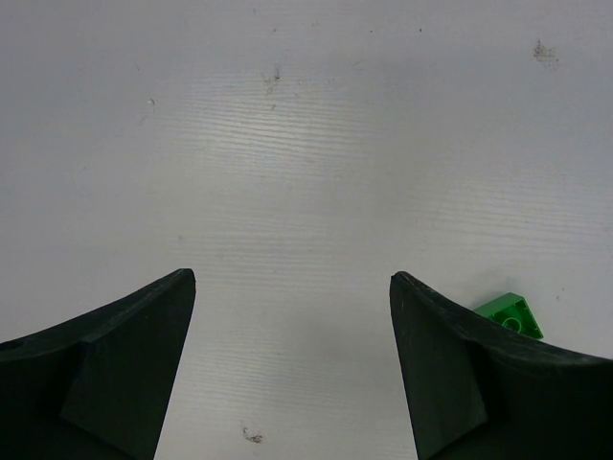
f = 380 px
[INFO] the spot at pixel [274, 247] observed depth: 279mm
[INFO] the spot at pixel [420, 48] depth estimate: 268mm
[INFO] spatial distance the spot at pixel [415, 41] to the spot at pixel [423, 229]: 136mm
[INFO] nearer item, the spot at pixel [280, 402] vs the spot at pixel [77, 360]: the spot at pixel [77, 360]
[INFO] the spot at pixel [189, 415] depth estimate: 288mm
